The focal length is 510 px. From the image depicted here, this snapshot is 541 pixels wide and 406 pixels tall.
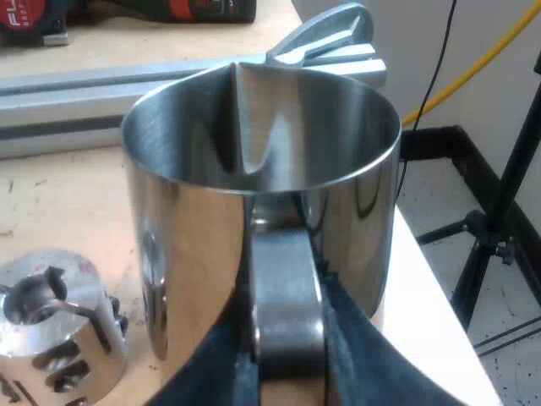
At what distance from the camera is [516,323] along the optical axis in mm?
1001

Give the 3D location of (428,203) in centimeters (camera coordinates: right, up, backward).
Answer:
(35.9, 2.1, -124.0)

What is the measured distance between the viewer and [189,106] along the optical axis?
173 mm

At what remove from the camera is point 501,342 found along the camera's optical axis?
0.970 meters

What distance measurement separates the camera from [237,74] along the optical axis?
0.178 metres

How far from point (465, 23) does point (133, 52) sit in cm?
90.5

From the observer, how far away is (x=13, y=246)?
0.231 meters

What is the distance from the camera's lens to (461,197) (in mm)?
1256

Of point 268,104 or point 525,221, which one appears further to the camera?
point 525,221

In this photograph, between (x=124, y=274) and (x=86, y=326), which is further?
(x=124, y=274)

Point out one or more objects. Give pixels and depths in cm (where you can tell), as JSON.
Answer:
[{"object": "slotted metal block", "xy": [60, 330], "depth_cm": 15.4}, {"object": "shiny steel mug", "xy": [194, 245]}, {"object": "black stand", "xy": [498, 245], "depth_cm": 64.9}, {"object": "grey metal lever", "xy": [330, 35], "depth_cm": 30.1}, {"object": "aluminium rail", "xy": [60, 93], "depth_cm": 26.4}]

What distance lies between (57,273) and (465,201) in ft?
3.929

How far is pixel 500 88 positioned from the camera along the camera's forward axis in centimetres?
110.3

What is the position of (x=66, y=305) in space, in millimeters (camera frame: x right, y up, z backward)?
(-65, -29, -161)

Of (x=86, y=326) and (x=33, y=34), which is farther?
(x=33, y=34)

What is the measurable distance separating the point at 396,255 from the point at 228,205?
0.433 feet

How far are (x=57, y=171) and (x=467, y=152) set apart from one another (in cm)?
116.4

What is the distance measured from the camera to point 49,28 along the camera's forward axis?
1.134 feet
